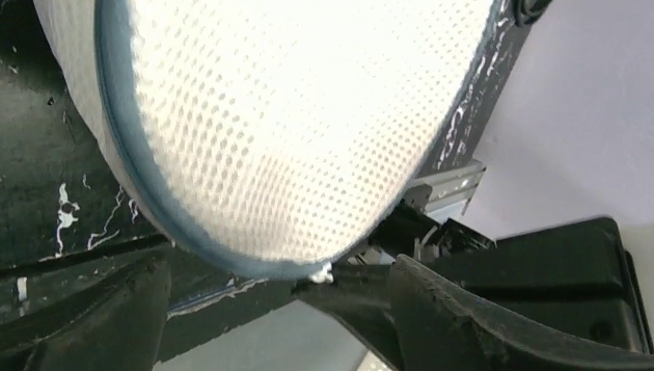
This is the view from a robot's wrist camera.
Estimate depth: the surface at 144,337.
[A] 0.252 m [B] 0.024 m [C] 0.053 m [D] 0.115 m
[D] 0.115 m
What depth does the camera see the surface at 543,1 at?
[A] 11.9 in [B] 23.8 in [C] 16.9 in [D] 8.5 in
[B] 23.8 in
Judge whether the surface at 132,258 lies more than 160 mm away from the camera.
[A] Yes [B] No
[A] Yes
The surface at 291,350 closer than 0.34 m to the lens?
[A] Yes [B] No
[B] No
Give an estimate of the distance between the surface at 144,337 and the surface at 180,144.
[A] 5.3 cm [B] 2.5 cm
[A] 5.3 cm
